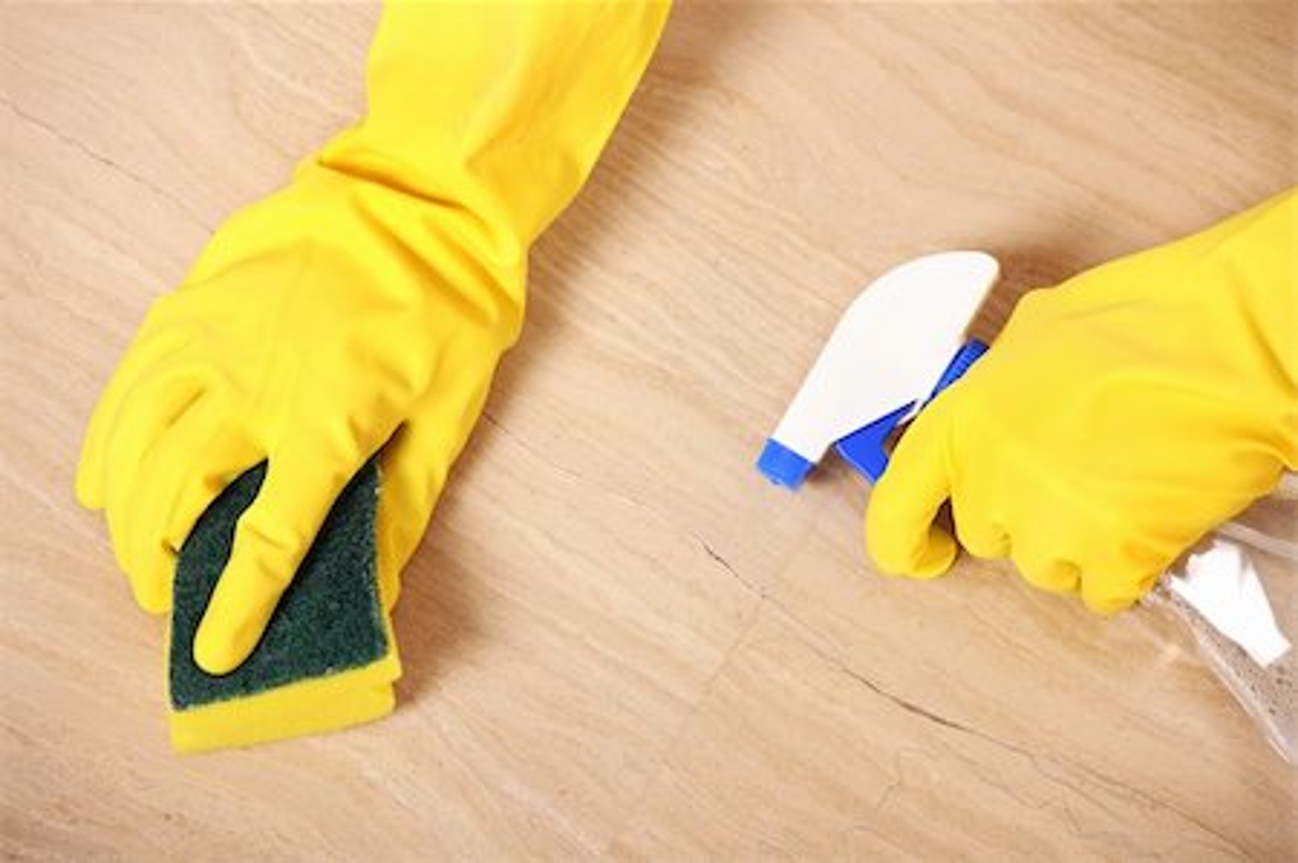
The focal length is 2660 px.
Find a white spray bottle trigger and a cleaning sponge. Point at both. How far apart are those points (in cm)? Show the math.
White spray bottle trigger: at (884, 365), depth ≈ 89.6 cm
Cleaning sponge: at (298, 639), depth ≈ 84.1 cm
Offset in the image plane ≈ 20.9 cm
Depth offset = 89.6 - 84.1 = 5.5 cm
Straight-line distance = √(offset in the image plane² + depth offset²) = √(20.9² + 5.5²) = 21.6 cm
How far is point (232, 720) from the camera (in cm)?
85.1
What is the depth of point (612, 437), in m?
0.910
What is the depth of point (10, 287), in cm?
92.1
